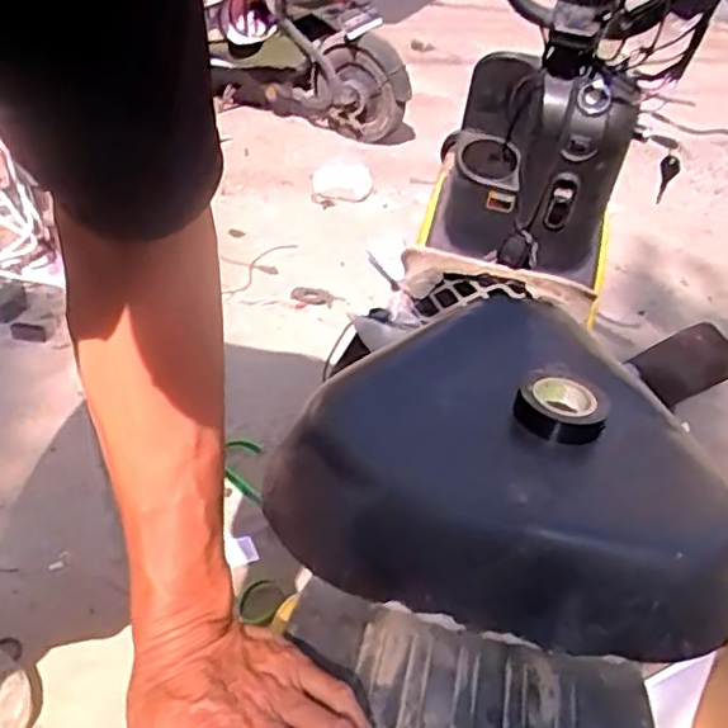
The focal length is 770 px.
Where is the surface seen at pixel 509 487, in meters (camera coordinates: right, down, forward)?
(0.080, 0.068, 0.423)

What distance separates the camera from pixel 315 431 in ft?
1.544

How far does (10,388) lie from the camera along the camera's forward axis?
4.940ft

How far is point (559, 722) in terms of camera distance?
0.470 meters

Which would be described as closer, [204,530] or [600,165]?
[204,530]

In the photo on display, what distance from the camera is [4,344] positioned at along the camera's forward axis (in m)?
1.610

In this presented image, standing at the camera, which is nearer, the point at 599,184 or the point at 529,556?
the point at 529,556

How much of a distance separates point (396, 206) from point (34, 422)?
45.53 inches

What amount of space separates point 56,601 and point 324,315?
2.791ft

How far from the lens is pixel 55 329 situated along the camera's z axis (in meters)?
1.653

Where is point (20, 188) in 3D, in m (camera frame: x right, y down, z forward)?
(-0.805, -0.412, 1.808)

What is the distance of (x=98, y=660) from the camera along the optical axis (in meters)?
1.065

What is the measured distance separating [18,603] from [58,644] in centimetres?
10.1

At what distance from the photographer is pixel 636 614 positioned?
399mm

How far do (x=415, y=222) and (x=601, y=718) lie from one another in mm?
1762

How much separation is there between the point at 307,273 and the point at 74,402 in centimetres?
65.5

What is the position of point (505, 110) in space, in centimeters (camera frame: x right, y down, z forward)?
(16.9, -30.3, 92.2)

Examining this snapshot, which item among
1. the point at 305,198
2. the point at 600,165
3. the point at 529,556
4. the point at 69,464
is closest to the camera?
the point at 529,556

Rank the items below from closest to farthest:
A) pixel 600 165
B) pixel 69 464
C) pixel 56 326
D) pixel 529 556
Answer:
pixel 529 556 < pixel 600 165 < pixel 69 464 < pixel 56 326

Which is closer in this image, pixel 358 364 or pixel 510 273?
pixel 358 364

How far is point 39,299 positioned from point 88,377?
4.644ft

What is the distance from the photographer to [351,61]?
2.343 m

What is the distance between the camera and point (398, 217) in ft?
6.959
